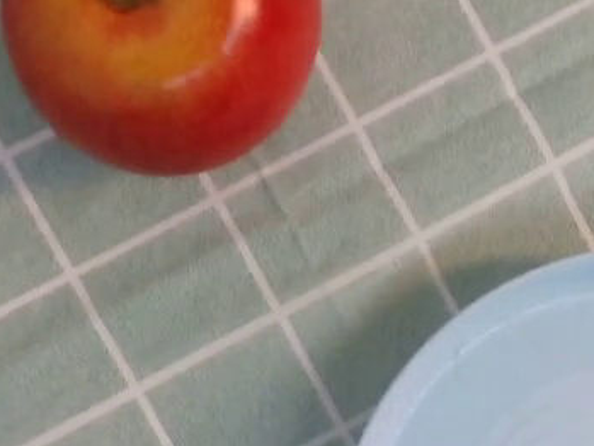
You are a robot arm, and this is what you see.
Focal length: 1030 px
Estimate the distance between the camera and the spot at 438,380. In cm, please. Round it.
30 centimeters
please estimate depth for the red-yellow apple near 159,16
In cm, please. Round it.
24 centimeters
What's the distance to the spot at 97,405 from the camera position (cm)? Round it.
30 centimeters
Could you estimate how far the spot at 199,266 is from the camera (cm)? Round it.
30 centimeters
